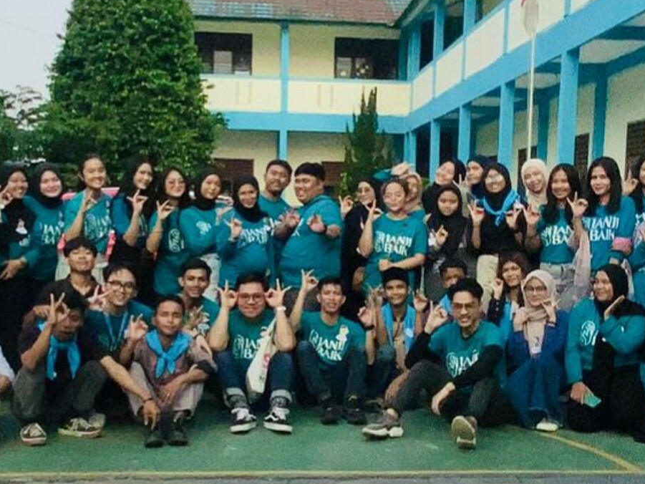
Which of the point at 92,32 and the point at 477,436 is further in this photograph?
the point at 92,32

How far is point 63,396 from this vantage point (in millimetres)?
5831

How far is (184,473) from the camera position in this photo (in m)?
5.06

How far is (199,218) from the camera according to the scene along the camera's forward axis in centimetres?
672

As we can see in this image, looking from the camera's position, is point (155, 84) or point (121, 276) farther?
point (155, 84)

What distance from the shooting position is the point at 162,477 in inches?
197

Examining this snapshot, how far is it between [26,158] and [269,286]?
806 cm

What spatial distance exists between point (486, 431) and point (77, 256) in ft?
8.99

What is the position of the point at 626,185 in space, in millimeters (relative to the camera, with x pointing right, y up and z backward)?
(2379, 448, -7570)

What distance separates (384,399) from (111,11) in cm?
1392

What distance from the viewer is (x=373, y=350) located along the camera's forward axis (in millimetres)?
6442

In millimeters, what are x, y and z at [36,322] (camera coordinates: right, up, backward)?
(-1713, -480, -5781)

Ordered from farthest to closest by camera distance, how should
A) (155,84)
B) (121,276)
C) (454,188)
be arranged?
(155,84) → (454,188) → (121,276)

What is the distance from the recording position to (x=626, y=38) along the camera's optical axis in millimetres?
11364

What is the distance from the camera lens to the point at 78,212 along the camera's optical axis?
645 cm

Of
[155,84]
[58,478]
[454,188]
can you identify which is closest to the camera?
[58,478]

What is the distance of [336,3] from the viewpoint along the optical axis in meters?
23.9

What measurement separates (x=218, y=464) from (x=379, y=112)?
19203mm

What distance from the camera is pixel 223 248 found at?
22.1 ft

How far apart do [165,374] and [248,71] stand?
19.3 meters

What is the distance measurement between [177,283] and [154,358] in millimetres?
912

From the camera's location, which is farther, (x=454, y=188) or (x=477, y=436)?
(x=454, y=188)

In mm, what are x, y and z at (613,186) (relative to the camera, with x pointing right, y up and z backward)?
(1964, 376, -6511)
